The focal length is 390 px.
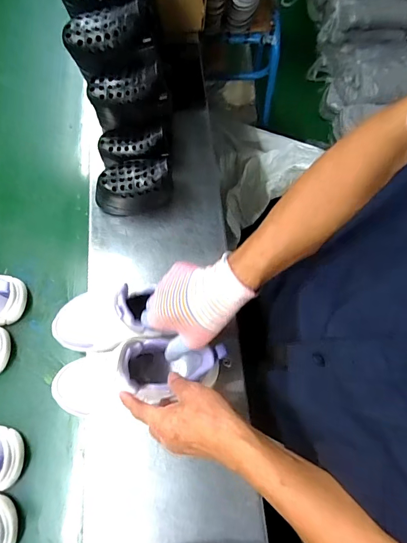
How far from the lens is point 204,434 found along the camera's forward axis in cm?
41.4

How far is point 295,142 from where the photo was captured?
108.7cm

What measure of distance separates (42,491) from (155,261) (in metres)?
0.38

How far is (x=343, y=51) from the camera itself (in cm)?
163.3

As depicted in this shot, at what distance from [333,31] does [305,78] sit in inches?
8.29

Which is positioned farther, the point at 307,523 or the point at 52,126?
the point at 52,126

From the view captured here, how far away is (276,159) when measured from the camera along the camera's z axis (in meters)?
1.09

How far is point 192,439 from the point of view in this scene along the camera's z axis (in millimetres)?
424

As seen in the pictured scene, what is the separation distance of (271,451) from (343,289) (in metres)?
0.17

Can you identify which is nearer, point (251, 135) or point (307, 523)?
point (307, 523)

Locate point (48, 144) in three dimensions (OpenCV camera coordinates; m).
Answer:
(-0.321, -0.263, 0.750)

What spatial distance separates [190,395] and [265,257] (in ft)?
0.56

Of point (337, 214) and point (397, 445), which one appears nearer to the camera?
point (397, 445)

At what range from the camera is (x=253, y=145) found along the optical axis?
3.830 ft

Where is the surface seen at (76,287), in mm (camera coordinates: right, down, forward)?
(-222, 25, 650)

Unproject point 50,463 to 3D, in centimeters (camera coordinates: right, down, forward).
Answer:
(-23.0, 28.3, 57.3)

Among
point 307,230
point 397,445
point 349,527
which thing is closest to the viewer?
point 397,445

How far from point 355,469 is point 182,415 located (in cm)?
16.6

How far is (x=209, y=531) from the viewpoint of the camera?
20.82 inches

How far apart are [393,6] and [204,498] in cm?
187.0

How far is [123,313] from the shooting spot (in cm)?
47.1

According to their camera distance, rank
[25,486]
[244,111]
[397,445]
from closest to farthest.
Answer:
[397,445] → [25,486] → [244,111]

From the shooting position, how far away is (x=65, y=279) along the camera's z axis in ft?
2.13
